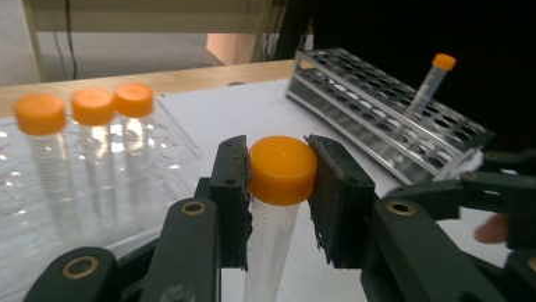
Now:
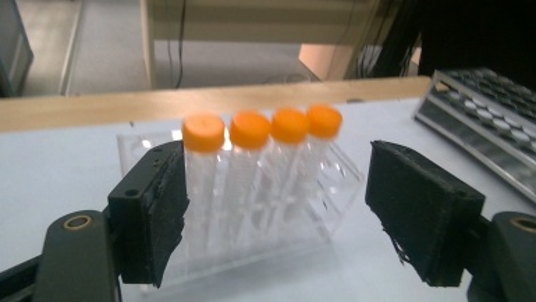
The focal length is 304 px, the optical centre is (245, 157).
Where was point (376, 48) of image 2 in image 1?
[276, 35]
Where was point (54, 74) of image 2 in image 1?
out of view
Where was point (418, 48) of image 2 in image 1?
[310, 34]
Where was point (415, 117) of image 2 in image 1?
[287, 95]
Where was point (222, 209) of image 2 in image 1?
[37, 199]
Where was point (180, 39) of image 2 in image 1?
[68, 30]
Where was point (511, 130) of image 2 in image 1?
[358, 100]
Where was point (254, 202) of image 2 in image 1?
[78, 188]
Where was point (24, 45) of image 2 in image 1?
out of view
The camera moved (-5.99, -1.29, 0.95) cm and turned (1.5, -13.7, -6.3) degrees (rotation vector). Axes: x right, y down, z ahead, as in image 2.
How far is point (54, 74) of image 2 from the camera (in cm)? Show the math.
Match in image 1: out of view, so can't triangulate
Depth ≈ 166.8 cm
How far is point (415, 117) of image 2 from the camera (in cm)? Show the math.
Match in image 1: (287, 95)
Lens distortion: small
Corrected for the turn = (287, 95) rotated by (-1.5, 13.7, 6.3) degrees = (371, 109)
Shift in x = 371 − 415 = -44 px
Pixels from centre = 371 − 245 = 126 px
Depth = (focal length × move right − pixels from centre × move ahead) ÷ shift = (304 × (-5.99) − 126 × 0.95) ÷ (-44) = (-1820.96 − 119.7) ÷ (-44) = -1940.66 ÷ (-44) = 44.1 cm
